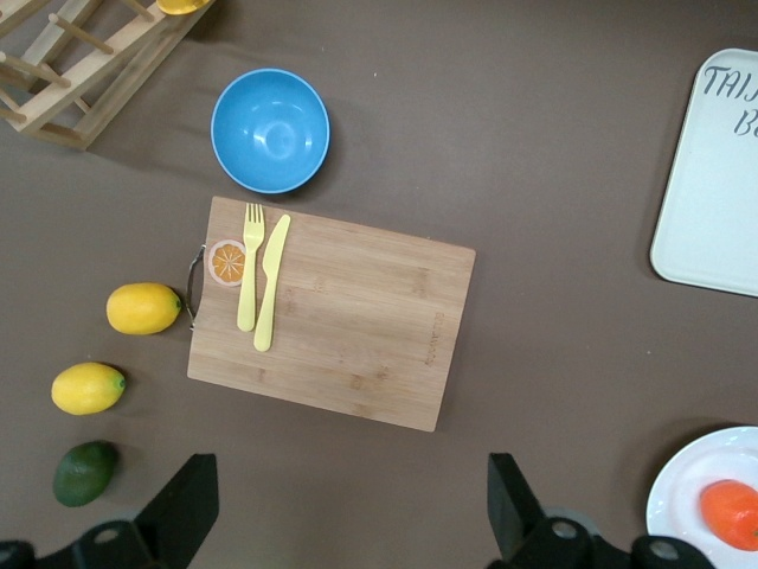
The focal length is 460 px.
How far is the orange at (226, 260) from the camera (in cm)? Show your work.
Physical span ≈ 5.6 cm
Edges: (226, 240), (226, 285)
Span in pixels = 285 - 240 = 45 px
Depth = focal length · physical span / span in pixels = 460 · 5.6 / 45 = 57.2 cm
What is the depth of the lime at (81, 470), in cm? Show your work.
Physical span ≈ 6.5 cm
Edges: (62, 458), (106, 487)
Span in pixels = √((106 - 62)² + (487 - 458)²) = 53 px
Depth = focal length · physical span / span in pixels = 460 · 6.5 / 53 = 56.4 cm
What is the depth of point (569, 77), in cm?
53.2
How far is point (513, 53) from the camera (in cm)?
53.2
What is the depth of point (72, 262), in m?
0.59
